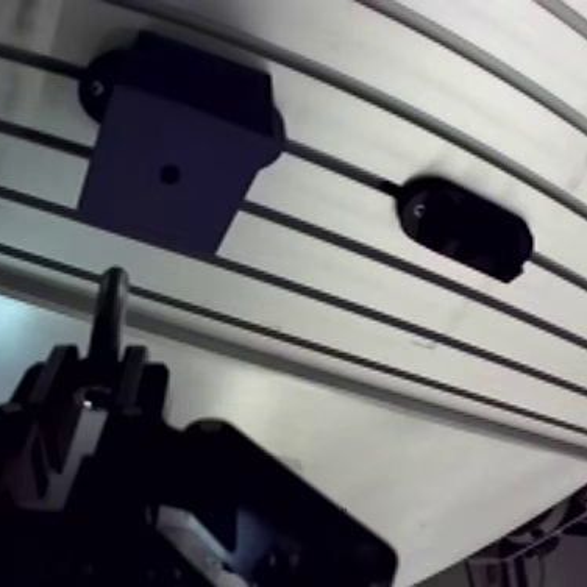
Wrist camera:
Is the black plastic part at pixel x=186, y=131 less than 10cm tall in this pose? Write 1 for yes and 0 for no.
1
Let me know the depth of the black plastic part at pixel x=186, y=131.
26cm.
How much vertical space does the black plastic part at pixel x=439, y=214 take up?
4cm.
